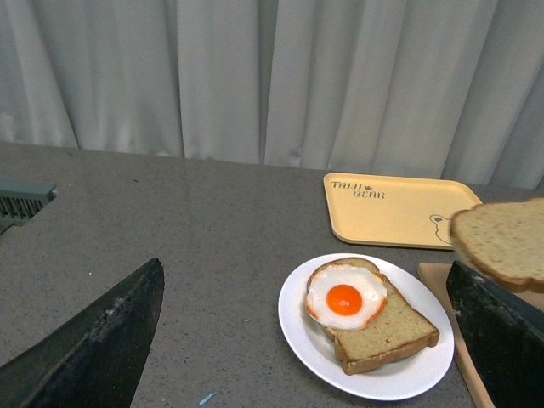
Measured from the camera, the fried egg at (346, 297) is 378 mm away.
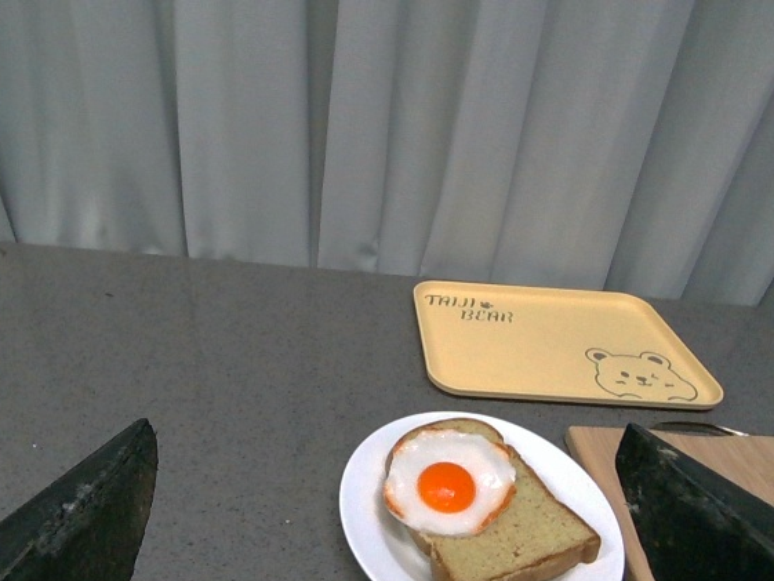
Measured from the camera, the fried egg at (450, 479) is 381 mm away.
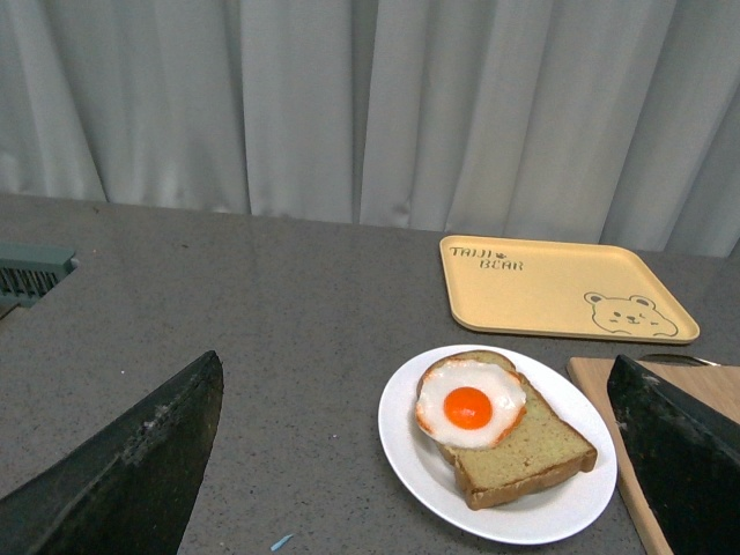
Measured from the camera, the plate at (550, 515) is 338 mm away.
